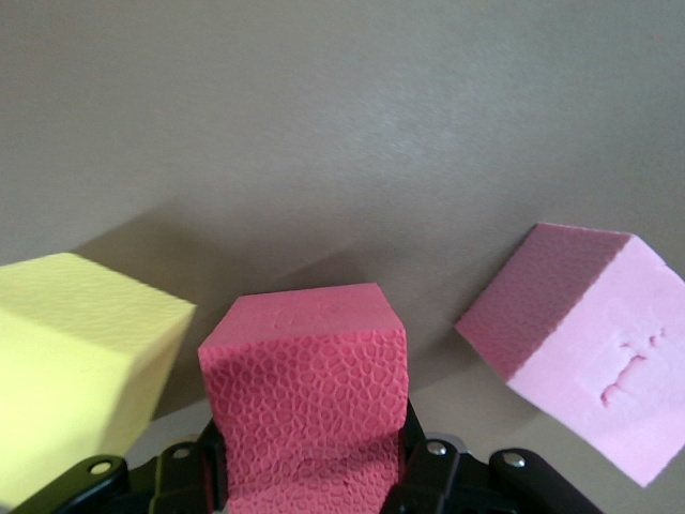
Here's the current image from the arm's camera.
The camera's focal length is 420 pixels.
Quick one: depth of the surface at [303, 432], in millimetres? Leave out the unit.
124
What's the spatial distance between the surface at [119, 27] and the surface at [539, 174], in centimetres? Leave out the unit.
18.1
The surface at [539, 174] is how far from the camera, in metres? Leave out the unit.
0.176
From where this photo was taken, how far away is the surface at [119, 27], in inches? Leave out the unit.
6.3
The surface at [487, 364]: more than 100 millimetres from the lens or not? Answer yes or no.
Yes.
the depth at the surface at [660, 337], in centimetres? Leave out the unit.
11.7
